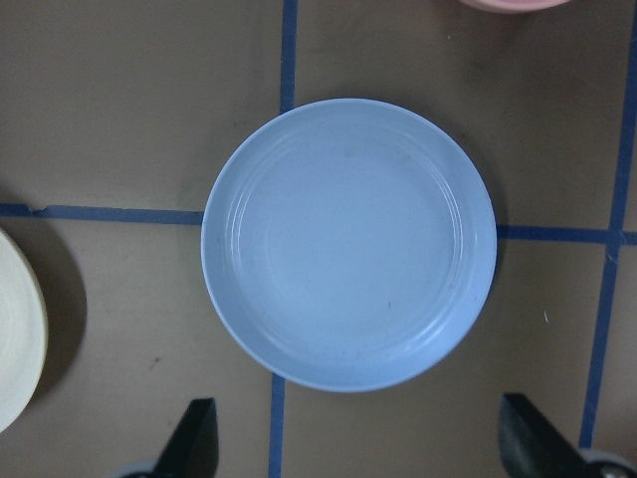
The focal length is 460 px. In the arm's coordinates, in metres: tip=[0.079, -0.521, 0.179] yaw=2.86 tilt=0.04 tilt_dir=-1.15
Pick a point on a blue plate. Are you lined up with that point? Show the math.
Blue plate: at (348, 233)
Where the gripper would land: (344, 298)
Error right in the picture ≈ 0.004 m
Error up in the picture ≈ 0.047 m
Picture right, in the arm's axes = (cos(yaw), sin(yaw)) = (cos(2.86), sin(2.86)) = (-0.961, 0.278)
Picture up, in the arm's axes = (-sin(yaw), cos(yaw)) = (-0.278, -0.961)
Move = error right × picture right + error up × picture up = 0.004 × (-0.961, 0.278) + 0.047 × (-0.278, -0.961) = (-0.017, -0.044) m
Goal = tip + move = (0.079, -0.521) + (-0.017, -0.044) = (0.062, -0.565) m
Length of the move = √((-0.017)² + (-0.044)²) = 0.047 m
Lined up (within 0.02 m)? 0.047 ≥ 0.02, so no
